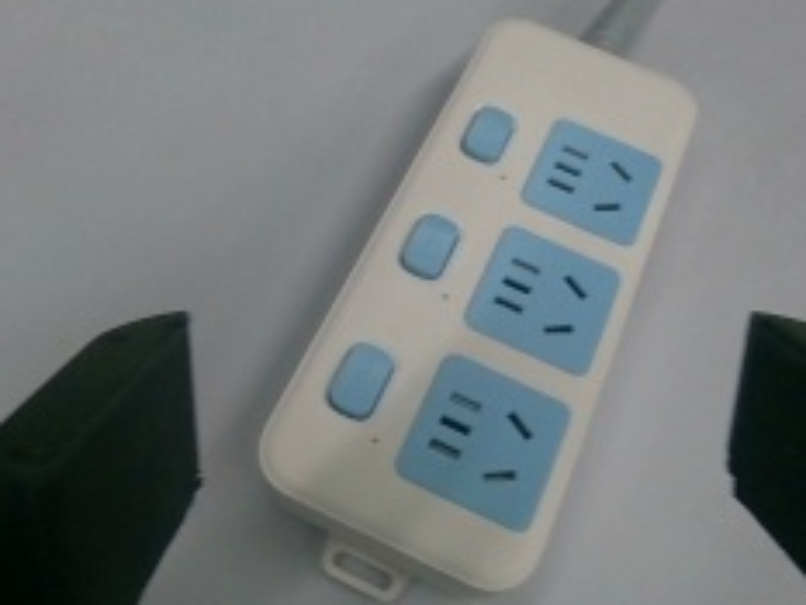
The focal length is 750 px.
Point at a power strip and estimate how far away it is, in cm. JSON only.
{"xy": [427, 430], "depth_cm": 18.0}
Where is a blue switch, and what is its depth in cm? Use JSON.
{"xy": [364, 371], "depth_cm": 18.3}
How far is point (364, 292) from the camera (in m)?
0.194
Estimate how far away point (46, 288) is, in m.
0.218
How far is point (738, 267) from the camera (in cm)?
24.2
